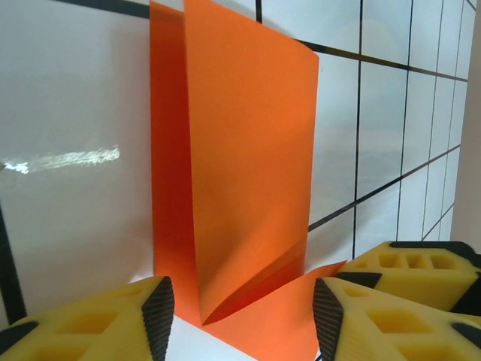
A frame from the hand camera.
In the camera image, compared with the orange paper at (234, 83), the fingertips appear lower.
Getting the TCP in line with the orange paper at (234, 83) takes 0 centimeters to the left and 6 centimeters up.
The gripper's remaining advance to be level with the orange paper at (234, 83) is 5 centimeters.
